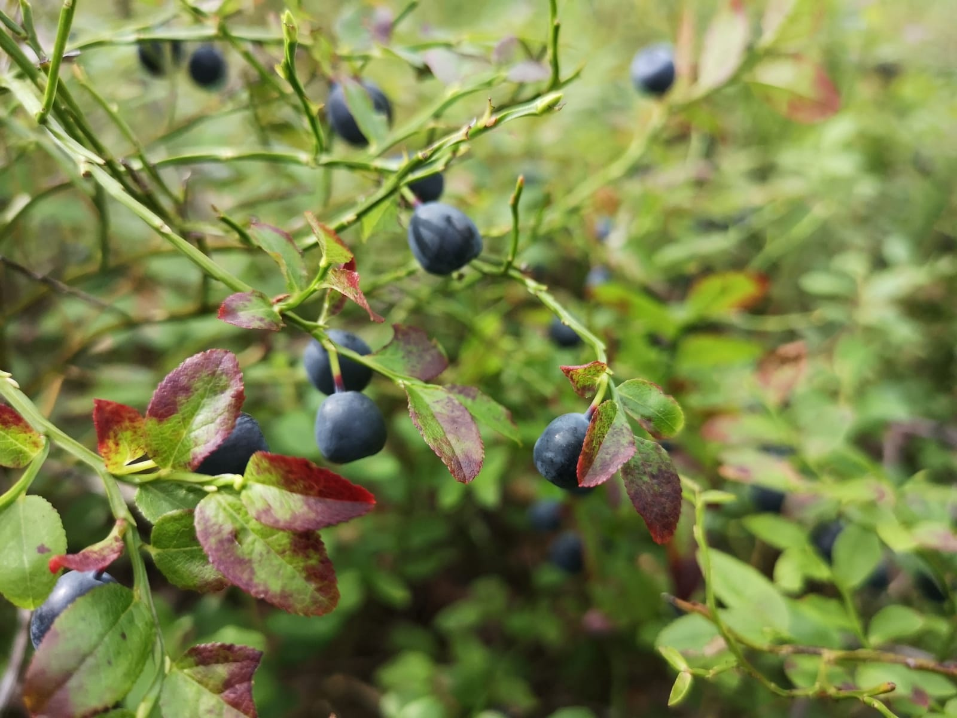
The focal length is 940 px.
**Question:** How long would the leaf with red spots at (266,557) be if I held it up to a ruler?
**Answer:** 0.6 in

